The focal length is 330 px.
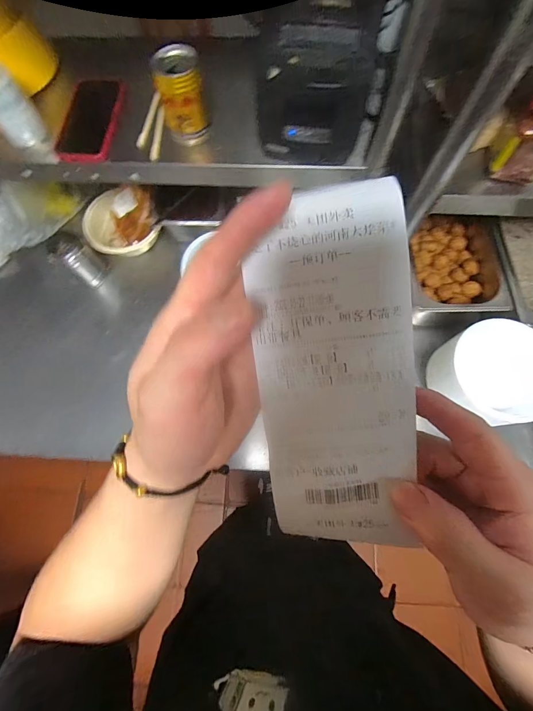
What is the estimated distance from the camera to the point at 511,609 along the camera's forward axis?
14.5cm

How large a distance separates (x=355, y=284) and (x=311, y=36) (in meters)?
0.414

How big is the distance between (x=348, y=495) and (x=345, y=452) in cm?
2.5

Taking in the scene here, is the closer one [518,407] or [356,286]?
[356,286]

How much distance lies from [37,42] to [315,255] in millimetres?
717

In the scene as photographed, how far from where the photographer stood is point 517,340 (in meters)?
0.544

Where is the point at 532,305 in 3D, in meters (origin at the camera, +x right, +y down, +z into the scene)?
(0.547, -0.102, 0.679)

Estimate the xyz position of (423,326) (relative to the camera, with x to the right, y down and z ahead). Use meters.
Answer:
(0.338, -0.062, 0.709)

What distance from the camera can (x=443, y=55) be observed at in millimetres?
494

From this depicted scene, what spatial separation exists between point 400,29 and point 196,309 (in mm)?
422

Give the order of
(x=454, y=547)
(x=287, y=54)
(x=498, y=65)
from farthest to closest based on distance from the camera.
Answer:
(x=287, y=54) → (x=498, y=65) → (x=454, y=547)

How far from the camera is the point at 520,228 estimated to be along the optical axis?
2.366 ft

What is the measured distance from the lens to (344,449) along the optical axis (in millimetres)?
169

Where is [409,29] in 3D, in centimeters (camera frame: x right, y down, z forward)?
(14.7, -33.6, 34.0)

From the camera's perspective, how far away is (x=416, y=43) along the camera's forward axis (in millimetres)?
348

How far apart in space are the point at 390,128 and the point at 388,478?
449 millimetres

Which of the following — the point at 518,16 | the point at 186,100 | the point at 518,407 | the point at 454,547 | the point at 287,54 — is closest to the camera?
the point at 454,547

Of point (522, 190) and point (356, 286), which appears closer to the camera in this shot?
point (356, 286)

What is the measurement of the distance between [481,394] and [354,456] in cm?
45.7

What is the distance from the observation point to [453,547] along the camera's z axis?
152 mm

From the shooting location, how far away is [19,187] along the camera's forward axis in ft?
2.253

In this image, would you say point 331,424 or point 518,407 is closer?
point 331,424

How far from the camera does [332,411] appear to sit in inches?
6.52
